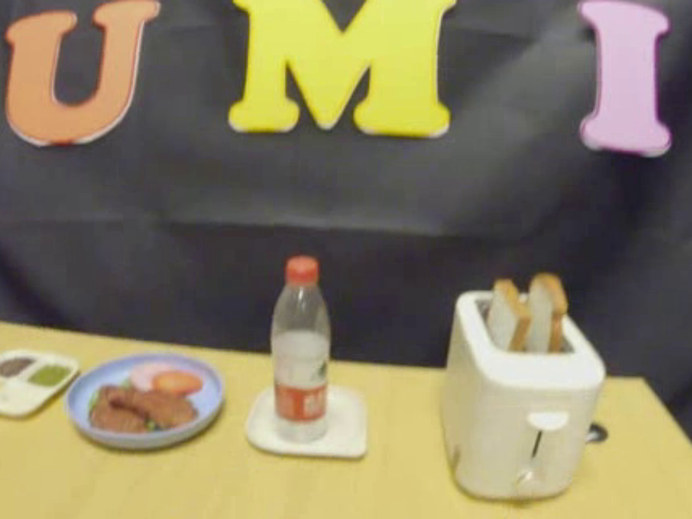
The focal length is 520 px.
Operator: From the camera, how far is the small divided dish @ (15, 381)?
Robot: About 23.6 in from the camera.
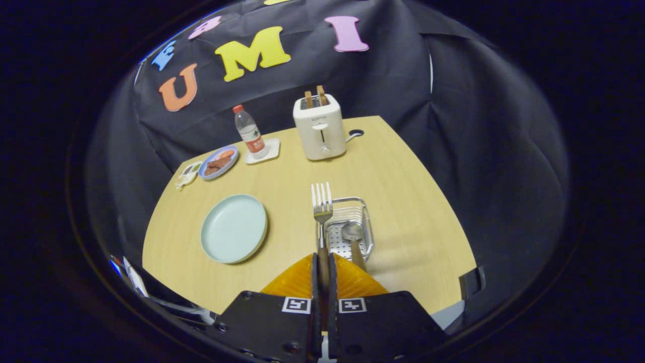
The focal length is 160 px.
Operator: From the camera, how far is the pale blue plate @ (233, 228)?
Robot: About 13.4 in from the camera.
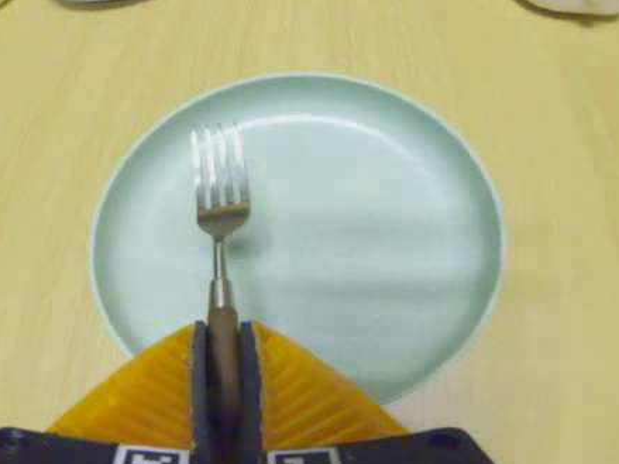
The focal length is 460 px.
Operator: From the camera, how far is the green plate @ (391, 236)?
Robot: About 9.4 in from the camera.
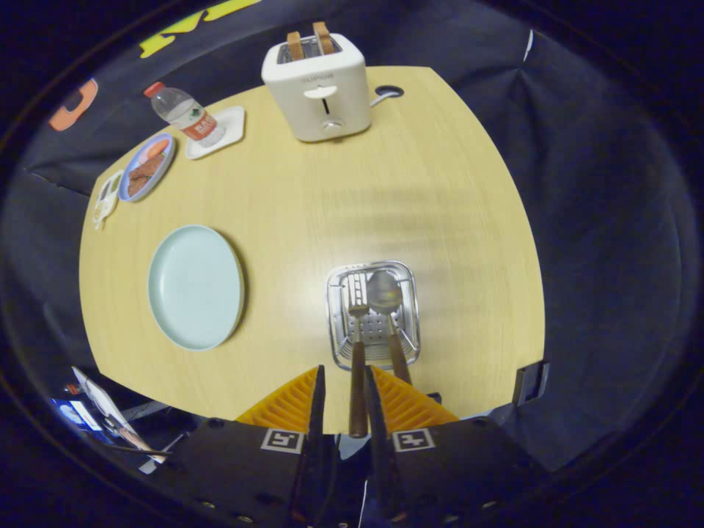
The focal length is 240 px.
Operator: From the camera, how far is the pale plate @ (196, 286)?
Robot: About 12.3 in from the camera.
